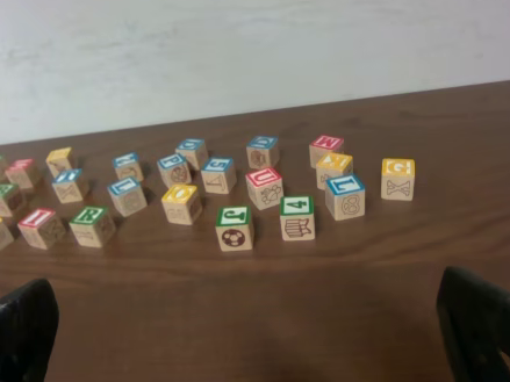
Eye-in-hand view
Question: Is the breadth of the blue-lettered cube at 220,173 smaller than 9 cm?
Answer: Yes

